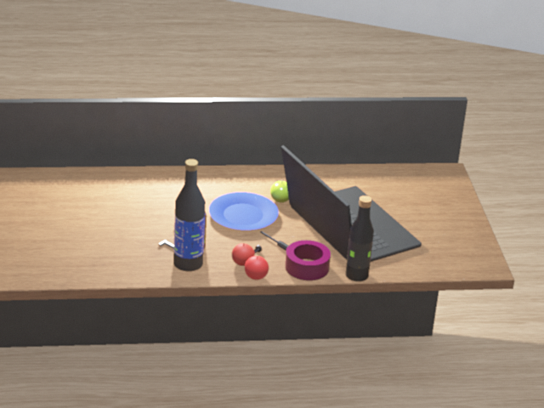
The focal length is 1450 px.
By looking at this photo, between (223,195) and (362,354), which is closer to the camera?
(223,195)

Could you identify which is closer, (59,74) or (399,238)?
(399,238)

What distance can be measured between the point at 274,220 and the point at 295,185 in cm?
10.9

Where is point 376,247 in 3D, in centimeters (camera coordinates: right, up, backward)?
(27.3, -11.5, -381.1)

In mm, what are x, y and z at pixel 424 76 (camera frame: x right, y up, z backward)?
(651, 542, -6200)

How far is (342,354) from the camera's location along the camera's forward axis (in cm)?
457.0

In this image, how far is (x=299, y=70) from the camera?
618.4cm

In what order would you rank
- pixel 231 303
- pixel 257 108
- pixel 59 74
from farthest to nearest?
pixel 59 74 → pixel 231 303 → pixel 257 108

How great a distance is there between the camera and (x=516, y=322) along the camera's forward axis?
4.764 metres

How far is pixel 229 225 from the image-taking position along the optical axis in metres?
3.854

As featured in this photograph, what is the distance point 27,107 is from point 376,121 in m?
0.999

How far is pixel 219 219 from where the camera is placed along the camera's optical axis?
3.878 meters

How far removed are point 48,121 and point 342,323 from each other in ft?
3.831

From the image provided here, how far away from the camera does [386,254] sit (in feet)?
12.434

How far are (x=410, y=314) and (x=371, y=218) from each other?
77.3 centimetres

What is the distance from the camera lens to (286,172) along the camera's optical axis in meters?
3.888

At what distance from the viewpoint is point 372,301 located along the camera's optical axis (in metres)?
4.569

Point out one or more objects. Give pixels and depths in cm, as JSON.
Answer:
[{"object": "laptop", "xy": [337, 212], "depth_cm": 369.5}]
